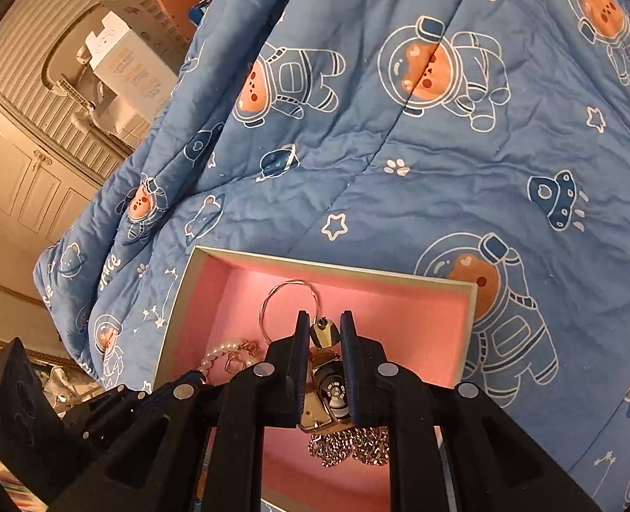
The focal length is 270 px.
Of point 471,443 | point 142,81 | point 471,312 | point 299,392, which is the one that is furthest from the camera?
point 142,81

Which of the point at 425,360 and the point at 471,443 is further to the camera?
the point at 425,360

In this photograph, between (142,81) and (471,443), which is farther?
(142,81)

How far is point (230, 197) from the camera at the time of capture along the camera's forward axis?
10.71 inches

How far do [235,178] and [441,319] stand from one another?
9.81 inches

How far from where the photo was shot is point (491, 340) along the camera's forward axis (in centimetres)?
12.9

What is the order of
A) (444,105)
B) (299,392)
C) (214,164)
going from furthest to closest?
1. (214,164)
2. (444,105)
3. (299,392)

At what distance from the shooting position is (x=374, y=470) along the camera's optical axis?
4.97 inches

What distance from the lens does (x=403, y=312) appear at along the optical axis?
16.1 cm

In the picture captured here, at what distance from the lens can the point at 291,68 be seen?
166 mm

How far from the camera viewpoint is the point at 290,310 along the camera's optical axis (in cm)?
19.7

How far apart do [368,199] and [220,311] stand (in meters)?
0.160

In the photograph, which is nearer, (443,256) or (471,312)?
(471,312)

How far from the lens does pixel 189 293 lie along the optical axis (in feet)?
0.648

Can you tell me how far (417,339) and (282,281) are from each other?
11.1 cm

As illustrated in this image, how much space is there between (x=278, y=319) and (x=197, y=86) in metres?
0.235

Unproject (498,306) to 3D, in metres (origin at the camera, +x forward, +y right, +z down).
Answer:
(0.134, 0.114, 0.032)

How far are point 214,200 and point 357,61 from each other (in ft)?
0.677

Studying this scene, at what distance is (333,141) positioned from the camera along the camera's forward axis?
0.222 m

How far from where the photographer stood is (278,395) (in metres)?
0.072

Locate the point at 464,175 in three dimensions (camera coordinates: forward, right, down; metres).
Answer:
(0.174, 0.115, -0.062)

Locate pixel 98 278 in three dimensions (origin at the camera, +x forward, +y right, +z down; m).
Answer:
(0.295, -0.322, 0.035)

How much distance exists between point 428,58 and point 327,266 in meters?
0.167
